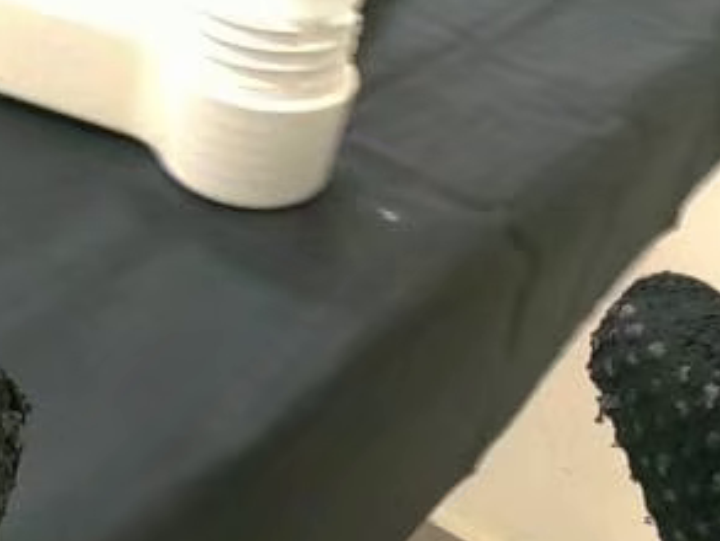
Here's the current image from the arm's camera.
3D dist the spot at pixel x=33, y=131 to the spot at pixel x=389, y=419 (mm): 161
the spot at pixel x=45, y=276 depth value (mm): 296
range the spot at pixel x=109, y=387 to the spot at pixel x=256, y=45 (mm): 107
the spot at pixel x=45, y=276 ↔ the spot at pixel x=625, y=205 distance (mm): 266
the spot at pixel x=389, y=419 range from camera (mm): 314
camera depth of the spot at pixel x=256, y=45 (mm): 291
